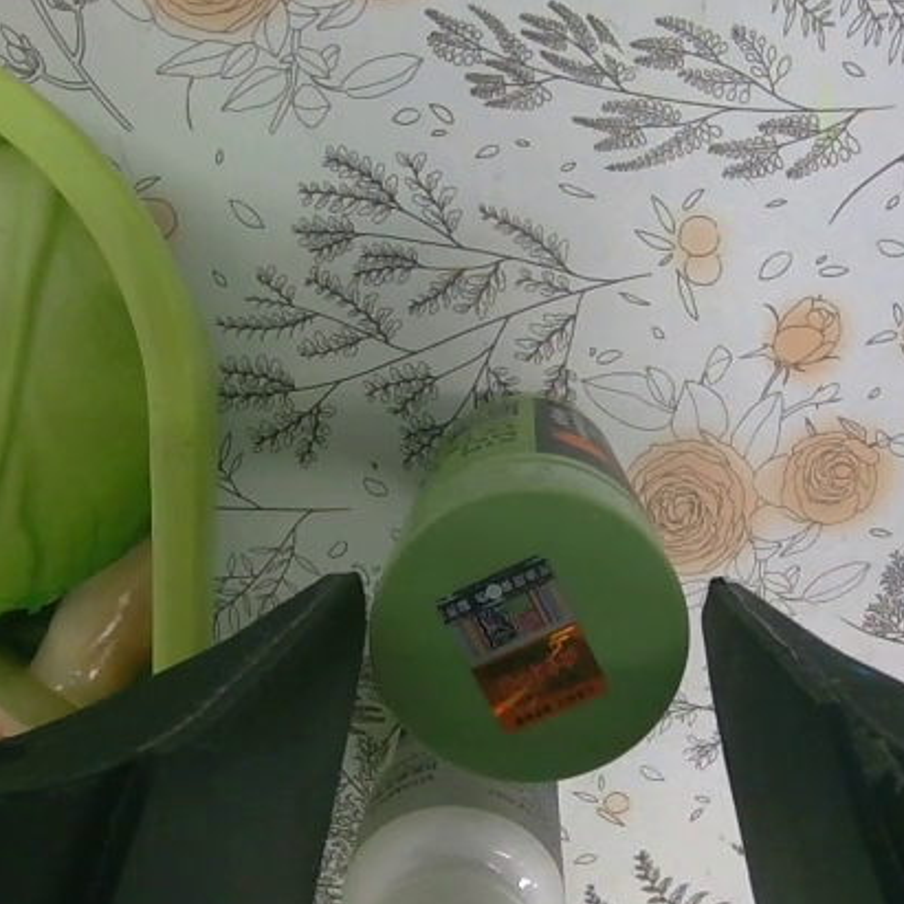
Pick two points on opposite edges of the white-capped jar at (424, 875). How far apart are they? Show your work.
Physical span: about 4.7 cm
Opposite edges: (346, 875), (561, 875)
Apparent span = 561 - 346 = 215 px
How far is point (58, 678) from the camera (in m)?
0.20
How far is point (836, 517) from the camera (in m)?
0.24
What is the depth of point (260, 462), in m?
0.23
